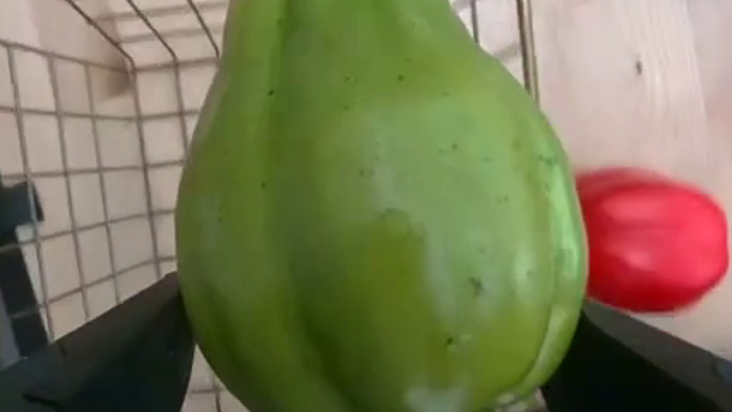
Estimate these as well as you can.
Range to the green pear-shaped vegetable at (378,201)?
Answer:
79 mm
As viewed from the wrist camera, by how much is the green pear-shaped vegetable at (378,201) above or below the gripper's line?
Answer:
Up 28 mm
